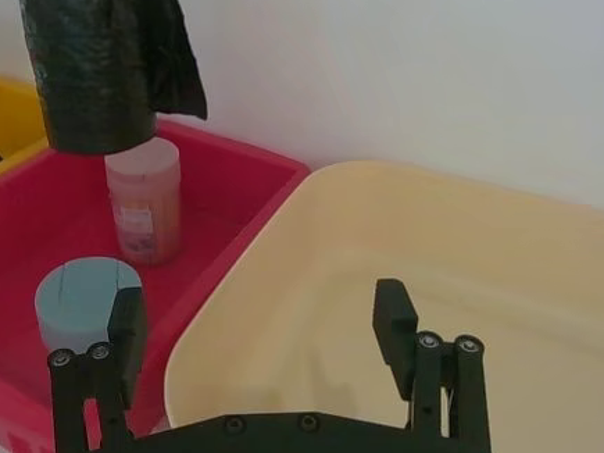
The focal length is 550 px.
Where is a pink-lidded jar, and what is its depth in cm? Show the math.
Location: (142, 174)
Edges: (111, 200), (179, 200)
Span in pixels = 179 - 111 = 68 px
Physical span ≈ 4.5 cm
Depth = focal length * physical span / span in pixels = 550 * 4.5 / 68 = 36.4 cm
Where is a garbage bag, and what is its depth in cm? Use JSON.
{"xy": [111, 53], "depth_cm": 20.0}
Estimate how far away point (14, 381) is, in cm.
31.2
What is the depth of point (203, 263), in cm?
39.0
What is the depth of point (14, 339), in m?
0.34
